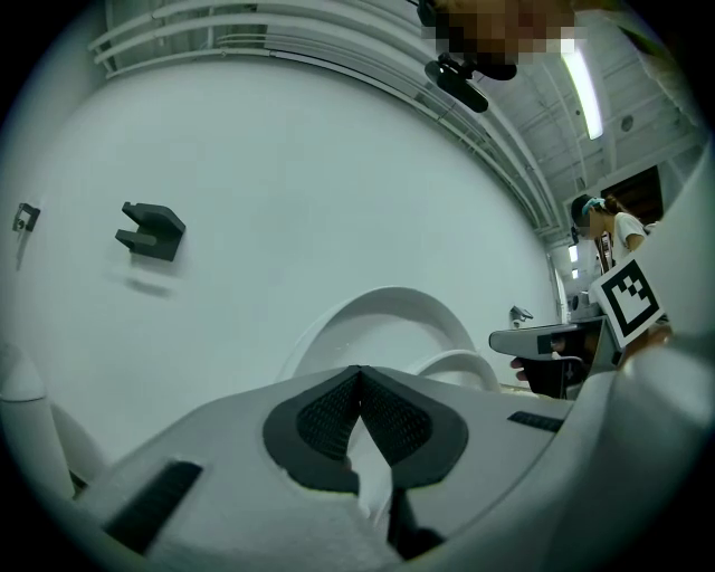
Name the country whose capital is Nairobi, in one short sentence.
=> Nairobi is the capital of Kenya.
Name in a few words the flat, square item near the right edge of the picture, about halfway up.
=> A black-and-white fiducial marker
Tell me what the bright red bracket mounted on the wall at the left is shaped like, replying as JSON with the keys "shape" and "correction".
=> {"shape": "a block with an open slot", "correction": "The bracket is dark grey or black, not bright red."}
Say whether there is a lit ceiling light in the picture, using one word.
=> Yes
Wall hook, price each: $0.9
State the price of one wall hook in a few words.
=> $0.9 each
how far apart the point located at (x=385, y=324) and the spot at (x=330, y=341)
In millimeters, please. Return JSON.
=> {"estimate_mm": 85}
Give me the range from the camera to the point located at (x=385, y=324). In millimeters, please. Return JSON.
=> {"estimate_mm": 224}
